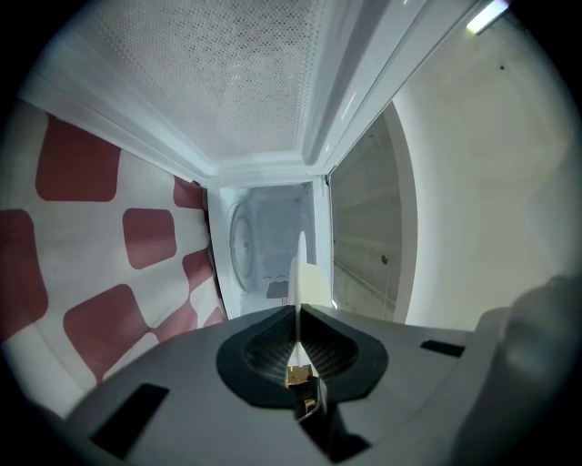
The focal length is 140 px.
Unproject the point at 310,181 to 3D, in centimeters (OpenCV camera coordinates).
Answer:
(3.5, -10.1, 24.7)

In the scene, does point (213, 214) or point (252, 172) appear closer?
point (252, 172)

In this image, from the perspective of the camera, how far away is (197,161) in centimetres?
15.1

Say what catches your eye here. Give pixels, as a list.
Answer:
- plate [300,273]

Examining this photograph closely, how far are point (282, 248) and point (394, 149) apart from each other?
1.591 m

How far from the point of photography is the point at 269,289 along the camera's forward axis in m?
0.394

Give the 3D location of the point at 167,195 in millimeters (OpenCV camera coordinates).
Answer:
(-178, -57, 153)

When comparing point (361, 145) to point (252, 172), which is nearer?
point (252, 172)

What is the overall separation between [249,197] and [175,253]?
0.287 meters

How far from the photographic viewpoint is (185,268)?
0.607ft

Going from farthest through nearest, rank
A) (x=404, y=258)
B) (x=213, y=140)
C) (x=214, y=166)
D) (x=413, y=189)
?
(x=404, y=258)
(x=413, y=189)
(x=214, y=166)
(x=213, y=140)

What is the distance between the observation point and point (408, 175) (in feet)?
3.379

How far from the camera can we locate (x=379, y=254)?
2.780m

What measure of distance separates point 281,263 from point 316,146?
0.427 meters

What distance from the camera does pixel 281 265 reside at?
1.676ft

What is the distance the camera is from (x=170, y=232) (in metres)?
0.160

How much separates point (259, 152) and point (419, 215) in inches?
59.13

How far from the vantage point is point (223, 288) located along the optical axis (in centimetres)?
25.6
